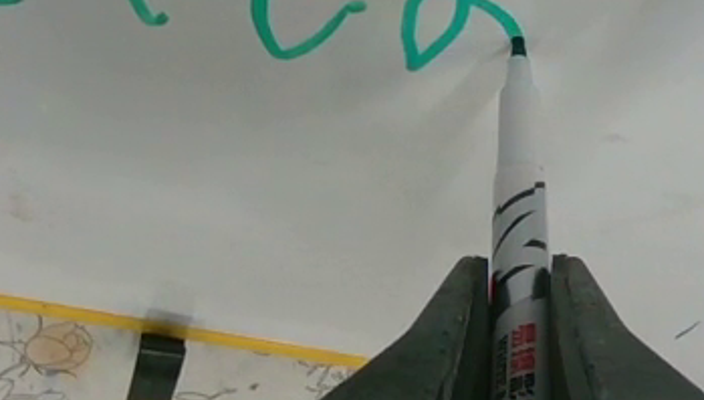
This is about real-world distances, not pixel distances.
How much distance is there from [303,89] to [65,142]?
6.0 centimetres

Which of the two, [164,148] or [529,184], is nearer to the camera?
[529,184]

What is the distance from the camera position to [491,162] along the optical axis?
0.215 meters

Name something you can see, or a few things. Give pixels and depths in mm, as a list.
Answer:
- green marker (519, 221): 146 mm

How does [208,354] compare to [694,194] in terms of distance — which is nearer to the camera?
[694,194]

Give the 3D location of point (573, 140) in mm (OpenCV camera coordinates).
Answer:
(54, -14, 205)

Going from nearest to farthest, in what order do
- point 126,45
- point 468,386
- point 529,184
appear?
point 468,386 → point 529,184 → point 126,45

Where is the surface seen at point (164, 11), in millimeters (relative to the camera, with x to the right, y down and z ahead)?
(-36, -37, 180)

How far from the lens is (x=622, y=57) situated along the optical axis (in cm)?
18.3

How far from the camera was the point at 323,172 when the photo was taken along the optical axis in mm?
217

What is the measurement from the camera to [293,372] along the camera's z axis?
12.54 inches

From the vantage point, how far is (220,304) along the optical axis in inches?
10.72

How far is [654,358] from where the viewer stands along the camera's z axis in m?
0.096

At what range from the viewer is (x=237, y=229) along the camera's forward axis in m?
0.238

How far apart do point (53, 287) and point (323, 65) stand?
120mm

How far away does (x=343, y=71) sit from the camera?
7.36 inches

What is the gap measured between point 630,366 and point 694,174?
0.130 metres

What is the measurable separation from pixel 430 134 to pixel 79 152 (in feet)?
0.265
